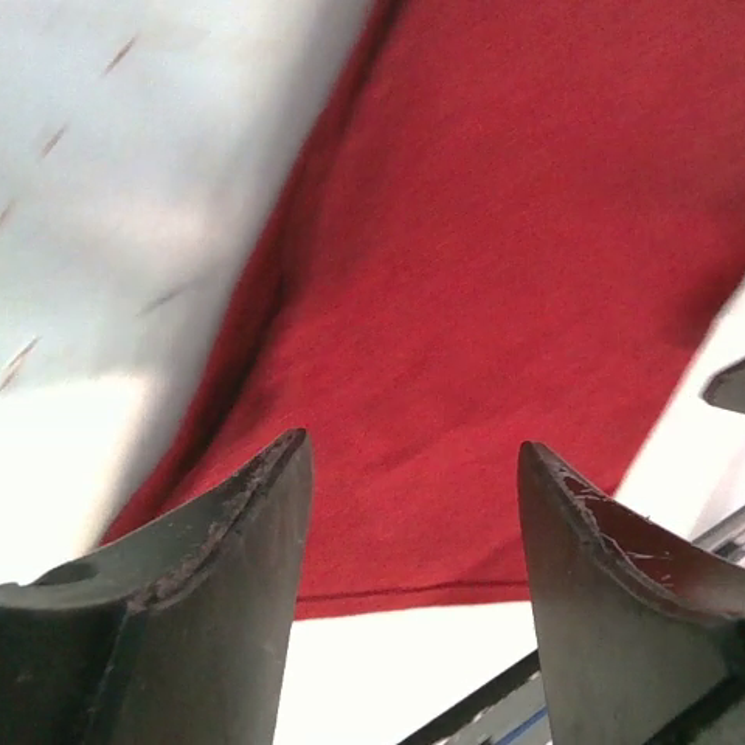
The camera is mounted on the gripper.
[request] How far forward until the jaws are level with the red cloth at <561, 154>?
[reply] 92 mm.
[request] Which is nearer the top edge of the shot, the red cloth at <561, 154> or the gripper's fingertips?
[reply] The red cloth at <561, 154>.
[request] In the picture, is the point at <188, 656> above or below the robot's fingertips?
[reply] Below.
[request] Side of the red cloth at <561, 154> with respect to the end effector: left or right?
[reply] Right.
